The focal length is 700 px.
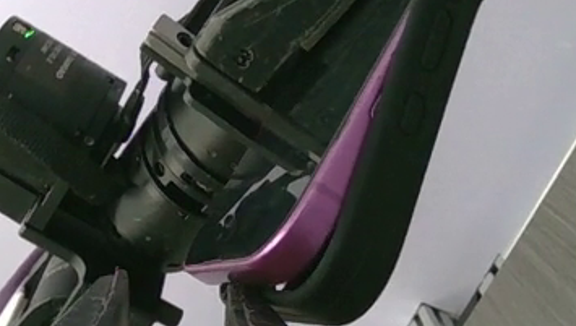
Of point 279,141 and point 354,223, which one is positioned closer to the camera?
point 354,223

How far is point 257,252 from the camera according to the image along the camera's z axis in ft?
0.400

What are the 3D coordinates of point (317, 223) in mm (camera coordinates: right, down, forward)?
(4, 10, 119)

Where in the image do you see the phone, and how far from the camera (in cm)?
(313, 221), 11.8 cm

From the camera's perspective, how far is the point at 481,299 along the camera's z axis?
0.674 m

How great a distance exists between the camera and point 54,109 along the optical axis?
0.260 m

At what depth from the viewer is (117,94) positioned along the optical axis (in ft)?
0.902

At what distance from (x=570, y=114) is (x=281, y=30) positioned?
55.9cm

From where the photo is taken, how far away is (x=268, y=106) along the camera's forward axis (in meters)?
0.194

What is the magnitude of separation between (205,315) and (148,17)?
0.305 metres

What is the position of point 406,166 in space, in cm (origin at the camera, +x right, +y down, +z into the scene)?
(2.0, 0.1, 12.4)

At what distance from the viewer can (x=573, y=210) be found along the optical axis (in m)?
0.570

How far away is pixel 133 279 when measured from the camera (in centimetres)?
28.2

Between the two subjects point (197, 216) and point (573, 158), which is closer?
point (197, 216)

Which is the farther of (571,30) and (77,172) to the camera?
(571,30)

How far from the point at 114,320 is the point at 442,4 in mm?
83

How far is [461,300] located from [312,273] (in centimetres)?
65.1

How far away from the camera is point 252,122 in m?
0.200
